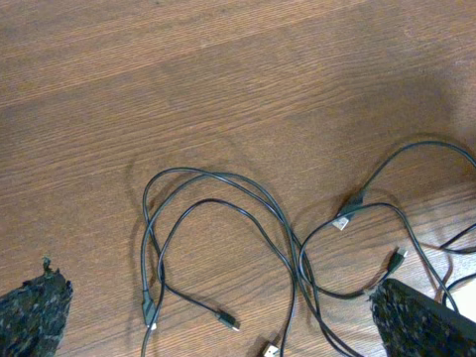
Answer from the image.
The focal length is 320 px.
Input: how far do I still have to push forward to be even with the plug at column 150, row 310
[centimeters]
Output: 15.6cm.
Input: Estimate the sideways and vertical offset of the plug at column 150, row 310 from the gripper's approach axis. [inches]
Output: Left by 3.0in and down by 7.2in.
